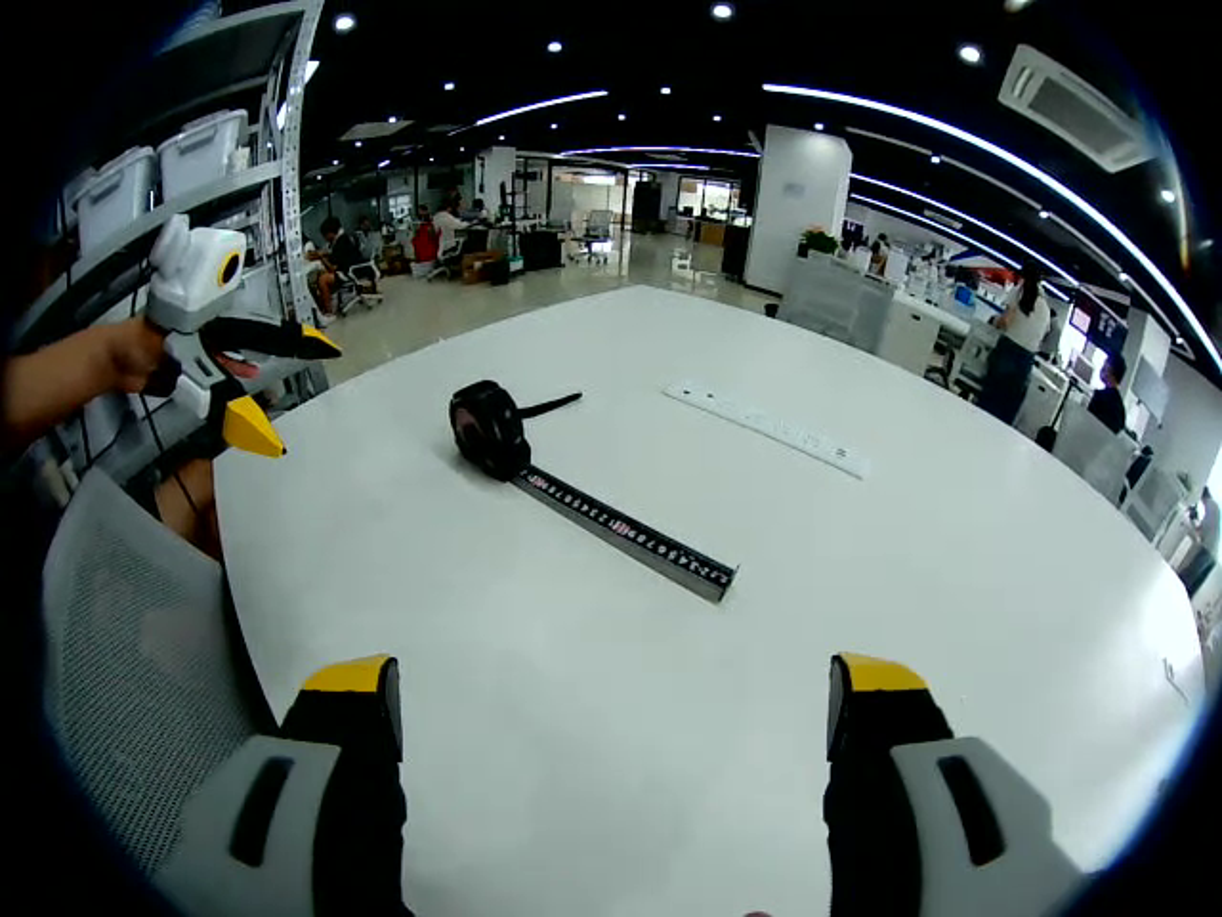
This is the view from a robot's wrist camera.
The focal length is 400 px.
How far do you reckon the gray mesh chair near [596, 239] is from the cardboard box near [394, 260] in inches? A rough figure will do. approx 113 inches
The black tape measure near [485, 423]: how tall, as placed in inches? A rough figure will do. I'd say 3 inches.
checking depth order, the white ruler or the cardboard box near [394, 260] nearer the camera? The white ruler.
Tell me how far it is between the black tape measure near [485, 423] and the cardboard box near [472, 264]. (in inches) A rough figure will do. approx 183 inches
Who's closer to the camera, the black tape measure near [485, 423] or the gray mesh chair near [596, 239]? The black tape measure is nearer the lens.
